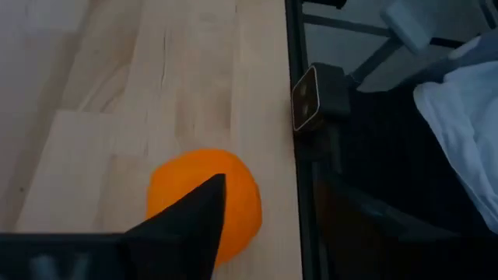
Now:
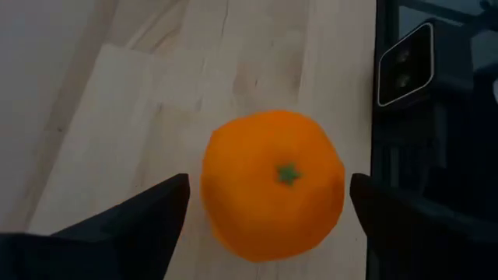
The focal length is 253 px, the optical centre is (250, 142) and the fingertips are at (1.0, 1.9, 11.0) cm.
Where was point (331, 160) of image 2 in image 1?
[246, 185]
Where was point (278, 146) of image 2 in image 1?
[201, 179]
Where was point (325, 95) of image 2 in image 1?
[253, 127]
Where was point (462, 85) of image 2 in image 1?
[343, 110]
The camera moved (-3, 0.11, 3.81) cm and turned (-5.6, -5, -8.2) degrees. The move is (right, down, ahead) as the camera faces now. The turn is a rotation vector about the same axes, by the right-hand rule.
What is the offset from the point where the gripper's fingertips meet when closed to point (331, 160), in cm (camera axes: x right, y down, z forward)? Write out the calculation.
Match in image 1: (246, 185)
Lens distortion: small
With the camera's turn undone = (246, 185) rotated by (5.6, 5, 8.2) degrees = (264, 161)
Parallax in x = 264 - 331 = -67 px
Pixels from centre = 264 - 250 = 14 px
Depth = (focal length * move right - pixels from centre * move ahead) / parallax = (253 * (-3) - 14 * 3.81) / (-67) = (-759 - 53.34) / (-67) = -812.34 / (-67) = 12.1 cm
Right of the camera = (x - centre x) * depth / focal length = (331 - 250) * 12.1 / 253 = 3.9 cm
Down from the camera = (y - centre y) * depth / focal length = (160 - 142) * 12.1 / 253 = 0.9 cm
Offset = (right, down, depth) - fingertips = (3.9, 0.9, 12.1) - (1.0, 1.9, 11.0) = (2.9, -1.0, 1.1) cm
Would the fingertips close on that exact spot? maybe
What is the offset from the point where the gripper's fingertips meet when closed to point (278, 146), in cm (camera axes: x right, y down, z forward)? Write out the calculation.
Match in image 1: (201, 179)
Lens distortion: small
With the camera's turn undone = (201, 179) rotated by (5.6, 5, 8.2) degrees = (221, 148)
Parallax in x = 221 - 278 = -57 px
Pixels from centre = 221 - 250 = -29 px
Depth = (focal length * move right - pixels from centre * move ahead) / parallax = (253 * (-3) - (-29) * 3.81) / (-57) = (-759 - (-110.49)) / (-57) = -648.51 / (-57) = 11.4 cm
Right of the camera = (x - centre x) * depth / focal length = (278 - 250) * 11.4 / 253 = 1.3 cm
Down from the camera = (y - centre y) * depth / focal length = (146 - 142) * 11.4 / 253 = 0.2 cm
Offset = (right, down, depth) - fingertips = (1.3, 0.2, 11.4) - (1.0, 1.9, 11.0) = (0.3, -1.7, 0.4) cm
Would the fingertips close on that exact spot? maybe
